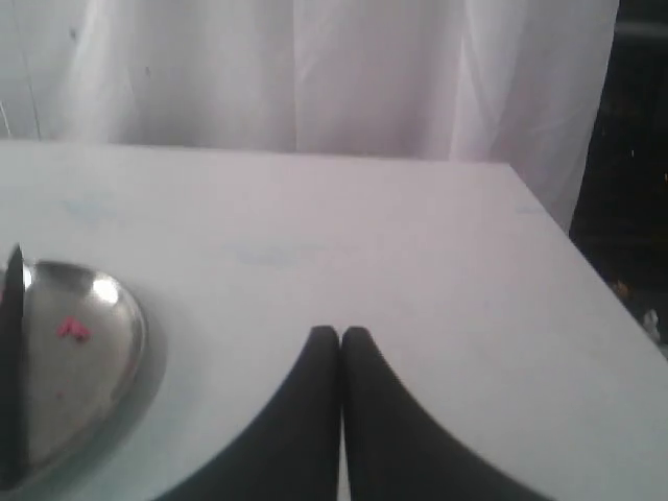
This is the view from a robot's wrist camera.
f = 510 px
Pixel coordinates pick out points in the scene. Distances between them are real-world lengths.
Operator: What is the direct line distance between pixel 344,142 and pixel 532,228? Reply in plain English.
Robot: Around 295 millimetres, point to point.
Operator: How much distance separates the camera from pixel 438,100? Reply in plain English.
Robot: Close to 728 millimetres.
Operator: Guess how far pixel 532,228 is from the lens. Reply in plain English.
Robot: It's about 584 millimetres away.
Operator: How long would a straight line from pixel 248,225 to pixel 30,223 be? Reply in plain English.
Robot: Roughly 209 millimetres in a straight line.
Operator: closer to camera: pixel 248,225 or pixel 419,357? Reply in plain English.
Robot: Pixel 419,357 sits closer.
Operator: i need the depth for pixel 30,223
Reply in plain English.
Robot: That's 507 millimetres.
